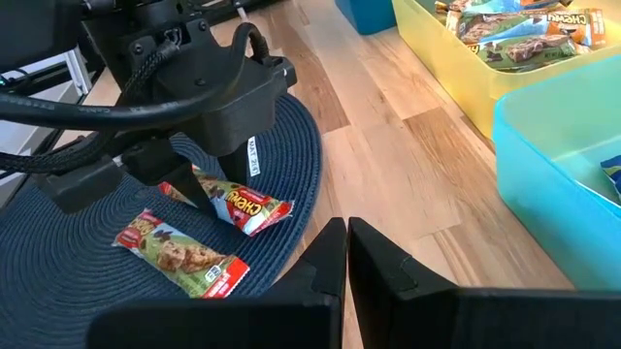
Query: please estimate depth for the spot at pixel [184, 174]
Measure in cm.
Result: about 23.1 centimetres
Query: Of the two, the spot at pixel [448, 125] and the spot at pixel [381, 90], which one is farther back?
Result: the spot at pixel [381, 90]
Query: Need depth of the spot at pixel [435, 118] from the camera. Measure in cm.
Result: about 28.7 centimetres
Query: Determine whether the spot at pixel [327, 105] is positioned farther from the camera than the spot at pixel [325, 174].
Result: yep
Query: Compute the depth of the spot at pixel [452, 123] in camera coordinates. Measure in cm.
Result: about 27.7 centimetres
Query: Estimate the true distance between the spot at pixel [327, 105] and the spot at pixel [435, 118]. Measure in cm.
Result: about 11.1 centimetres
